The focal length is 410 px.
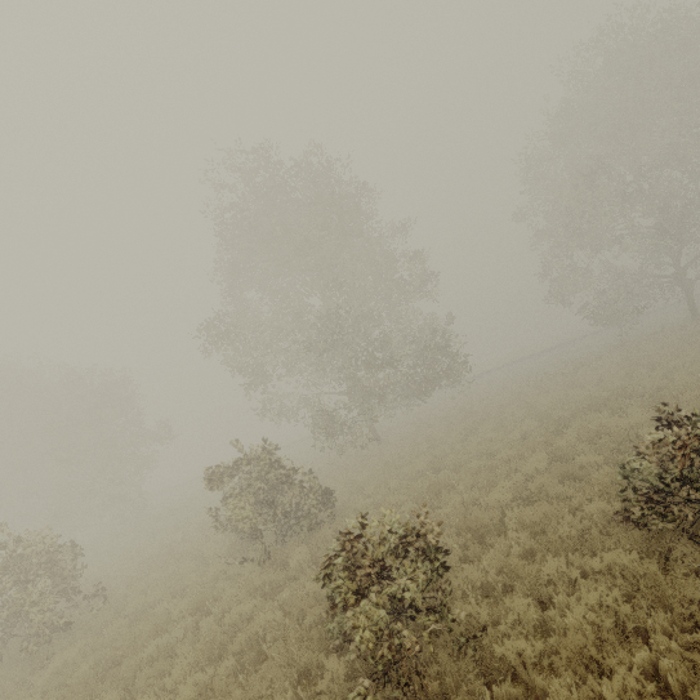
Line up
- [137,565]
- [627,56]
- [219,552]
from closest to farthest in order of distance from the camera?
[219,552], [137,565], [627,56]

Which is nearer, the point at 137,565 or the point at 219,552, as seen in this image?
the point at 219,552

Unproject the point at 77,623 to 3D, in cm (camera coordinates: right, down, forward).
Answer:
(-790, 794, 1144)

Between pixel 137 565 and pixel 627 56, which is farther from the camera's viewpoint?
pixel 627 56

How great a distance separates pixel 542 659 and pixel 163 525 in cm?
2322

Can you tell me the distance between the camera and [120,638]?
9.37 m

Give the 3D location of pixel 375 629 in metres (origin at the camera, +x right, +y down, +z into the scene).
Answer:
(0.31, 3.37, 4.80)

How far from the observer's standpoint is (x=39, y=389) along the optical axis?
3106 cm

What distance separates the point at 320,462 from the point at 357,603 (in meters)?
20.0

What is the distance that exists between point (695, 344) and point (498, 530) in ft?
56.0

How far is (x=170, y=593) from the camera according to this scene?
37.9ft

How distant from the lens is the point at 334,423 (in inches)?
786

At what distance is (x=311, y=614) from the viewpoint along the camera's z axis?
23.7 ft

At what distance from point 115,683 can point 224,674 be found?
2.76 metres

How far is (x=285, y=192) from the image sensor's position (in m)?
22.3

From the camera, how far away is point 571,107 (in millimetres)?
26319

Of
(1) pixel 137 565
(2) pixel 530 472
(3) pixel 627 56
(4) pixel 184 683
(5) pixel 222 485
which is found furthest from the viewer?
(3) pixel 627 56

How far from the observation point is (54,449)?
26.2 metres

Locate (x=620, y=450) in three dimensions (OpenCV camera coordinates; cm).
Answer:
(688, 259, 1052)

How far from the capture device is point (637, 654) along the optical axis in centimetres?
429

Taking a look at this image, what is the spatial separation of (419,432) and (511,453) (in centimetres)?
1004

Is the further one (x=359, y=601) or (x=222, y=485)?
(x=222, y=485)
